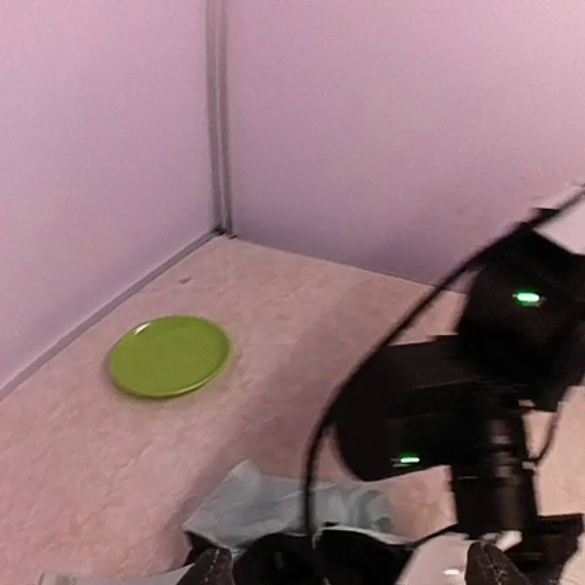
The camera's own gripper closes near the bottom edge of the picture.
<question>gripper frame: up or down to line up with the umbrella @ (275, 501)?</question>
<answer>Down.</answer>
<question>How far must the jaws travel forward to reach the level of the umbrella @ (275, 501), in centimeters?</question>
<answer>23.0 centimeters.</answer>
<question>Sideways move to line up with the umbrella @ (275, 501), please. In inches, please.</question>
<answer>Left: 2.3 inches.</answer>
